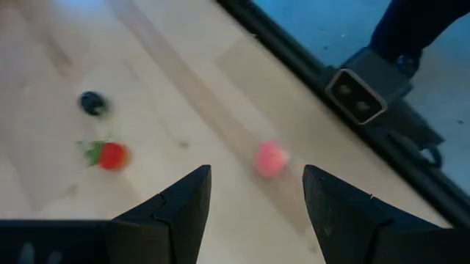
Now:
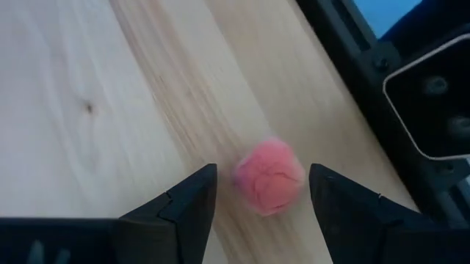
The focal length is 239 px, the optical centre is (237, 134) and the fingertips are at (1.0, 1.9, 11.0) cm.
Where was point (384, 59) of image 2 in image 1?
[328, 77]
